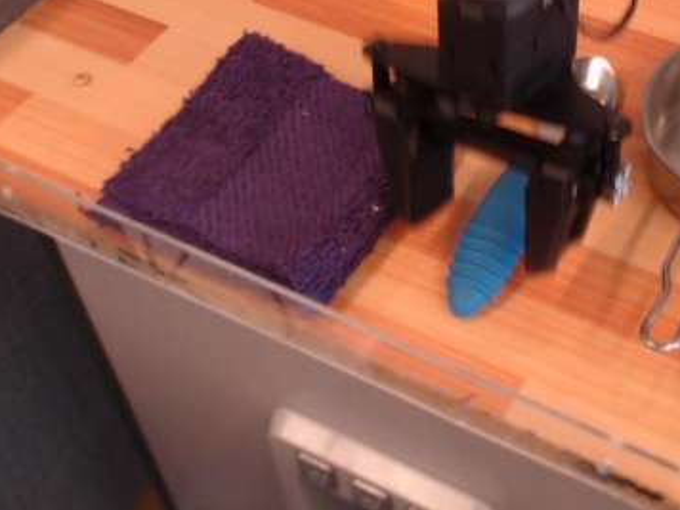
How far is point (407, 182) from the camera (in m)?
0.41
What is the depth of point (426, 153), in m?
0.42
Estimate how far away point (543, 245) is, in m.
0.39
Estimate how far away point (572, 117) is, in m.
0.37
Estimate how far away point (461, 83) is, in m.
0.38
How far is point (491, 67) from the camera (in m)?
0.37
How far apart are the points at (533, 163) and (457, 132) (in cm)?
3.1
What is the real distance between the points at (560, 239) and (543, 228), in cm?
0.7
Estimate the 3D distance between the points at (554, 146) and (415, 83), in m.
0.06
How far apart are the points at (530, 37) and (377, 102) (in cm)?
6.5
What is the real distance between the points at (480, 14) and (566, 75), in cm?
4.5
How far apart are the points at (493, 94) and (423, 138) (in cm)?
4.8
